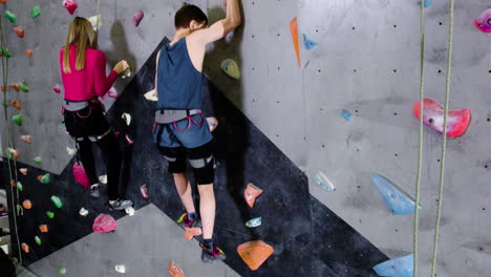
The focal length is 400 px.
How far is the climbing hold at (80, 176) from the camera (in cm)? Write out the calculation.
Edges: (75, 162), (86, 188)
Actual size ~ 20.9 cm
Size in pixels = sqrt((86 - 75)**2 + (188 - 162)**2) = 28 px
Distance from the camera = focal length * actual size / size in pixels = 400 * 20.9 / 28 = 298.6 cm
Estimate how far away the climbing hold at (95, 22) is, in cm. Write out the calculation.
Edges: (95, 15), (95, 31)
Actual size ~ 10.4 cm
Size in pixels = 31 - 15 = 16 px
Distance from the camera = focal length * actual size / size in pixels = 400 * 10.4 / 16 = 260.0 cm
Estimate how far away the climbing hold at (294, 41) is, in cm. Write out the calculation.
Edges: (294, 17), (298, 66)
Actual size ~ 21.3 cm
Size in pixels = sqrt((298 - 294)**2 + (66 - 17)**2) = 49 px
Distance from the camera = focal length * actual size / size in pixels = 400 * 21.3 / 49 = 173.9 cm
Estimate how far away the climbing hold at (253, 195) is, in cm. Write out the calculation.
Edges: (260, 188), (249, 206)
Actual size ~ 10.8 cm
Size in pixels = sqrt((260 - 249)**2 + (206 - 188)**2) = 21 px
Distance from the camera = focal length * actual size / size in pixels = 400 * 10.8 / 21 = 205.7 cm
